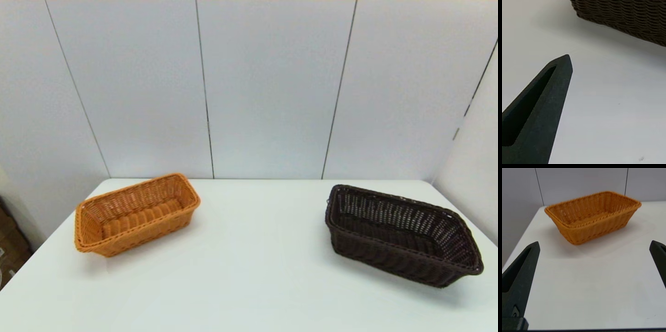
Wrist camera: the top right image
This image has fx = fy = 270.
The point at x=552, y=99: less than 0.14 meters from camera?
yes

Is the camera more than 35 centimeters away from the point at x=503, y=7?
yes

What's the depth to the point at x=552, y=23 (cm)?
46.8

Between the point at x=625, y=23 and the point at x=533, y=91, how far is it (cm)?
31.9

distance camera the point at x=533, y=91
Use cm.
10.4

